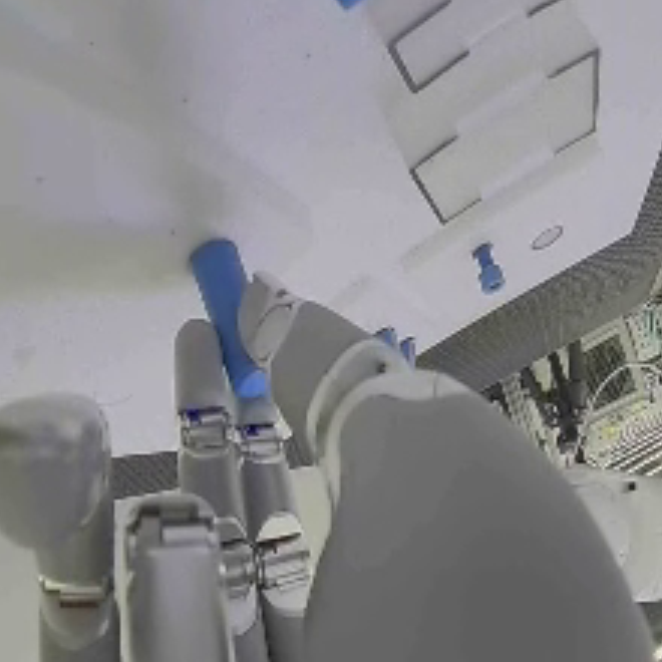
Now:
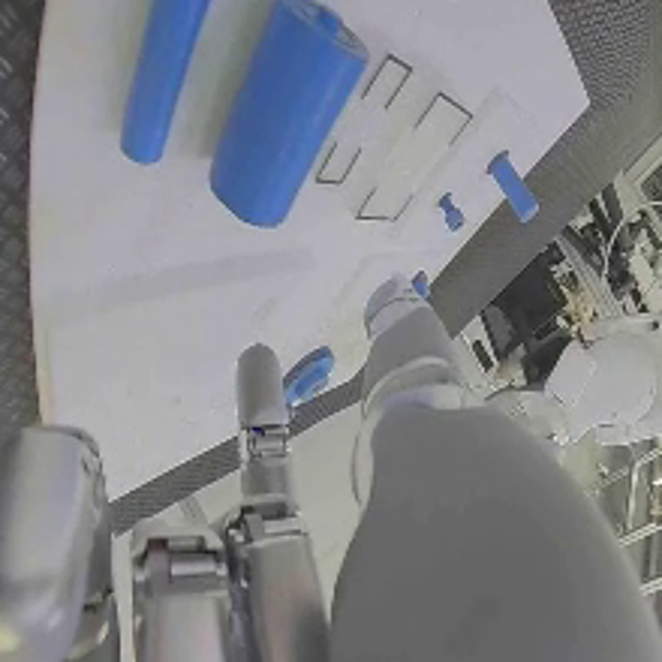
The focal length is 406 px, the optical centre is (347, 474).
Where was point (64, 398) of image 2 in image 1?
out of view
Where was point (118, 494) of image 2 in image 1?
out of view
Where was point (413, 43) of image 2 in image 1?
out of view
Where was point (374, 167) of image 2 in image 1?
[476, 100]
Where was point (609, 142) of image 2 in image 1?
[612, 289]
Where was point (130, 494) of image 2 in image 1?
out of view
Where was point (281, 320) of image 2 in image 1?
hidden
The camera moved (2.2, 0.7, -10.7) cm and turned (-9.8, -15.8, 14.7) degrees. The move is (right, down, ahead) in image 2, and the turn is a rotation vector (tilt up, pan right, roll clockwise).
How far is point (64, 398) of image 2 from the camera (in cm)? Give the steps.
Same point in image 1: out of view, so can't triangulate
Depth by eye ≈ 18.1 cm
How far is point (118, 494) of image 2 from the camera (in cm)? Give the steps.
Same point in image 1: out of view, so can't triangulate
Depth by eye ≈ 33.2 cm
